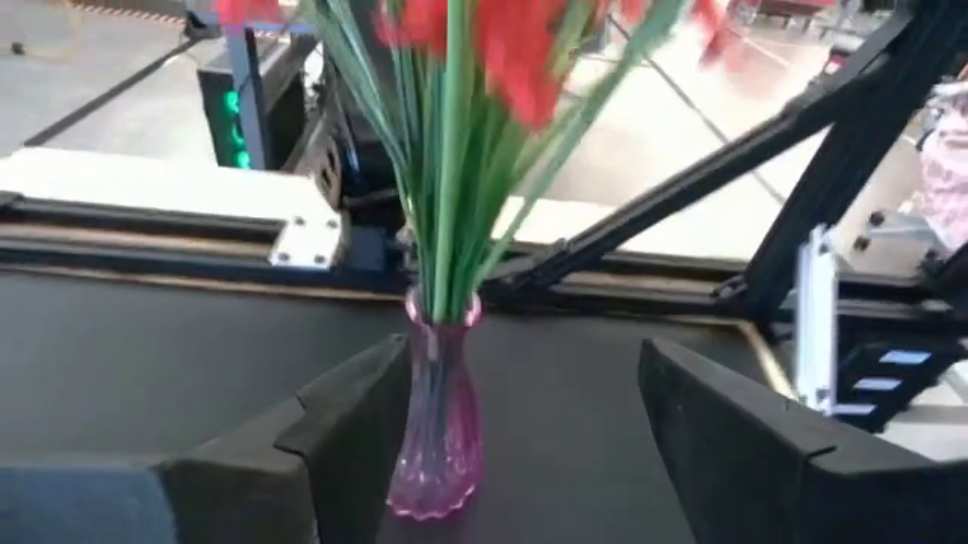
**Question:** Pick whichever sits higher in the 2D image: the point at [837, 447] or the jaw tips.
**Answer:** the jaw tips

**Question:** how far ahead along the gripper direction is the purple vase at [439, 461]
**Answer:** 4.3 in

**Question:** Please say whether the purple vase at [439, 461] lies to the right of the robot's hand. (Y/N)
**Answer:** N

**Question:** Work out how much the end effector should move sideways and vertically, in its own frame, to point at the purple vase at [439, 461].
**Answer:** left 1.4 in, down 4.8 in

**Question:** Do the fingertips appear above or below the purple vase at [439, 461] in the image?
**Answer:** above

